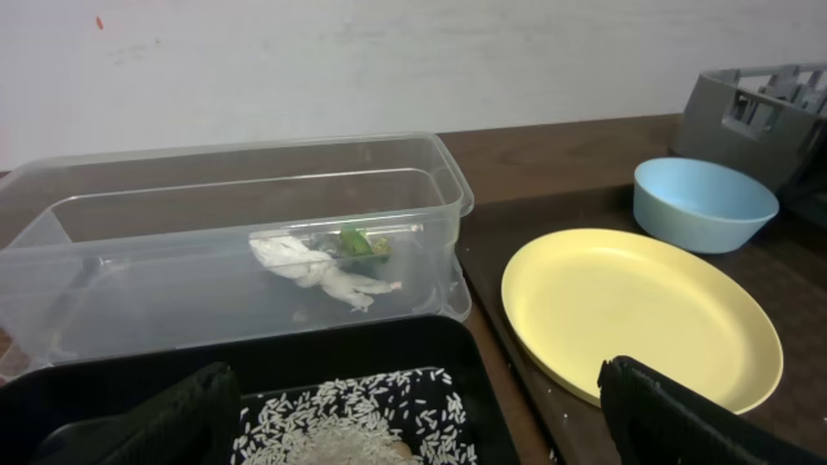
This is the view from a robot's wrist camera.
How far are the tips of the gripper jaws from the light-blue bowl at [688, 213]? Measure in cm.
36.2 cm.

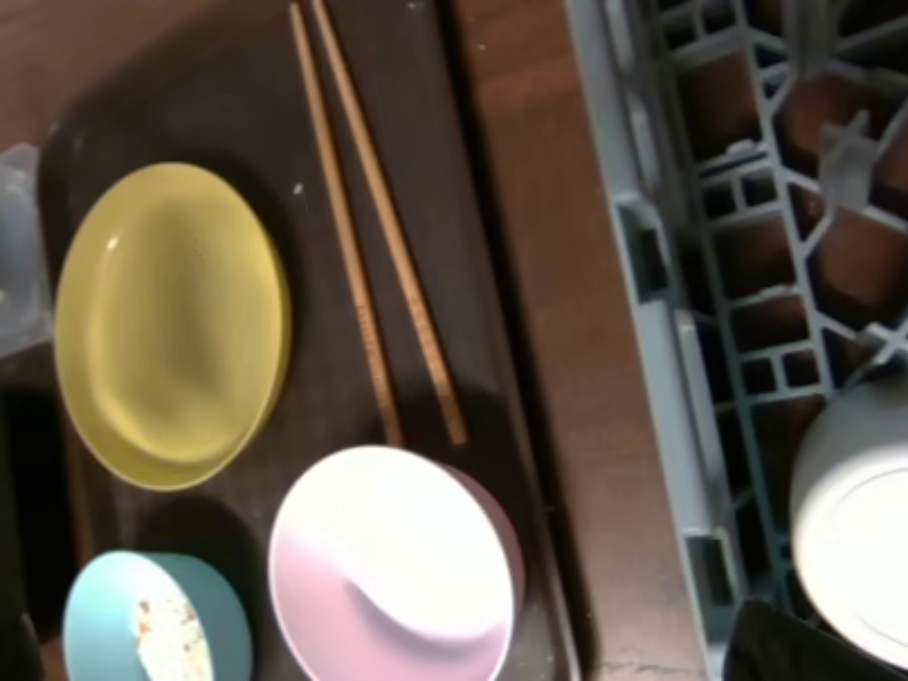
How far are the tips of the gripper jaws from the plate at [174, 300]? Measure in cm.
37.0 cm.

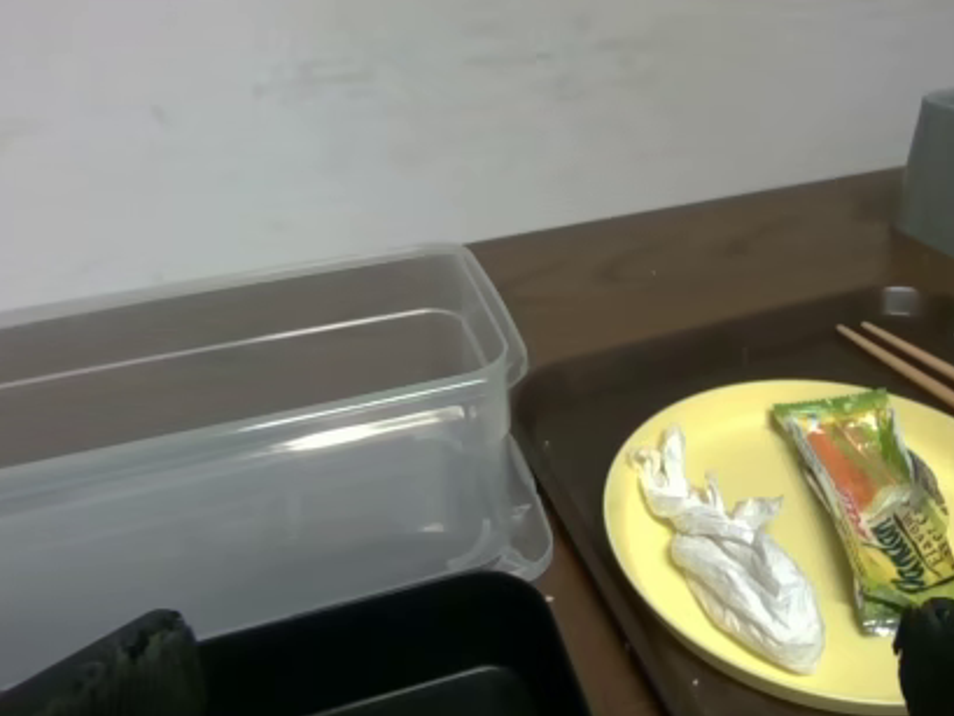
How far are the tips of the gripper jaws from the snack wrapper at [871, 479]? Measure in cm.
28.9 cm.

